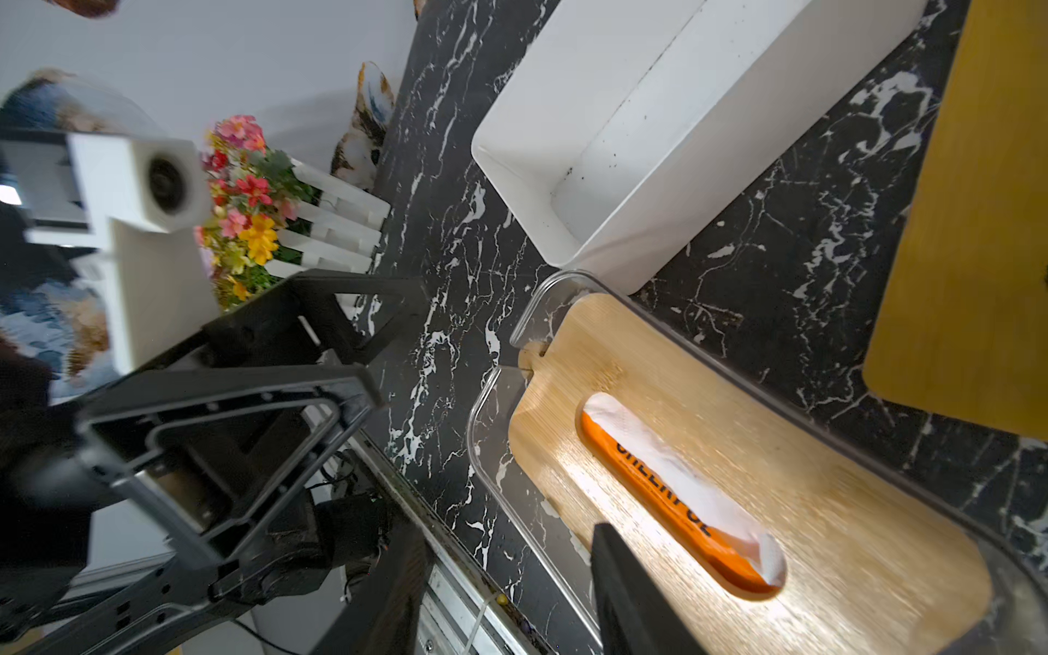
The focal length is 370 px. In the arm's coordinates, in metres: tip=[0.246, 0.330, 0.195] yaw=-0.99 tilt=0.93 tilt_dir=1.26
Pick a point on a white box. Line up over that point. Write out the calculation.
White box: pixel (656, 99)
Where the gripper would land: (511, 541)
Offset right in the image ≈ -0.002 m
Offset up in the image ≈ 0.250 m
Image right, in the arm's axes = (cos(yaw), sin(yaw)) = (cos(-0.99), sin(-0.99)) = (0.549, -0.836)
Image up, in the arm's axes = (-sin(yaw), cos(yaw)) = (0.836, 0.549)
Move = offset right × image right + offset up × image up = -0.002 × (0.549, -0.836) + 0.250 × (0.836, 0.549) = (0.208, 0.139) m
New position = tip + move = (0.246, 0.330) + (0.208, 0.139) = (0.454, 0.469) m
Distance to move = √(0.208² + 0.139²) = 0.250 m
Lined up before moving (within 0.02 m)? 0.250 ≥ 0.02, so no
